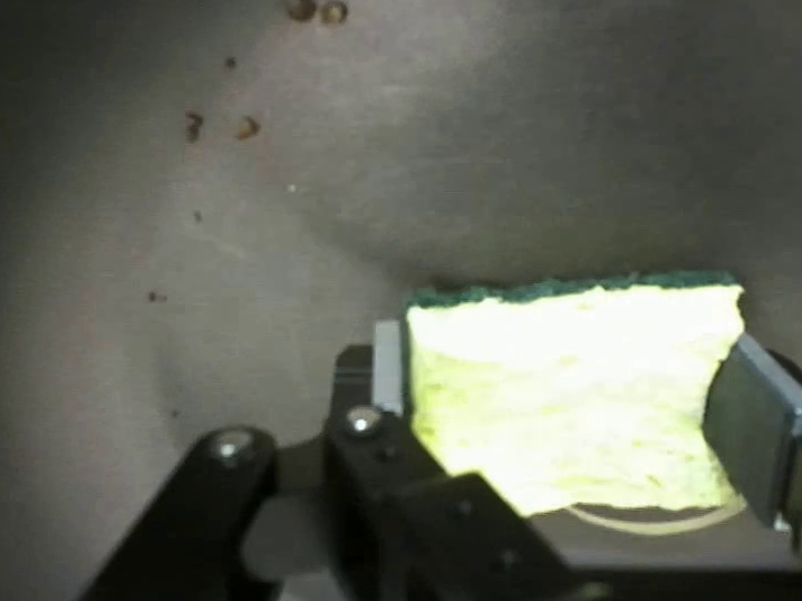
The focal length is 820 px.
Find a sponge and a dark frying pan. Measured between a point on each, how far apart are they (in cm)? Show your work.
Sponge: pixel (578, 380), depth ≈ 15.6 cm
Dark frying pan: pixel (20, 212), depth ≈ 16.2 cm
Offset across the image ≈ 11.4 cm
Depth offset = 16.2 - 15.6 = 0.6 cm
Total distance = sqrt(offset across the image^2 + depth offset^2) = sqrt(11.4^2 + 0.6^2) = 11.4 cm
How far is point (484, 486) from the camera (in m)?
0.10
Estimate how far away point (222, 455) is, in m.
0.11
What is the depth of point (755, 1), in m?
0.14
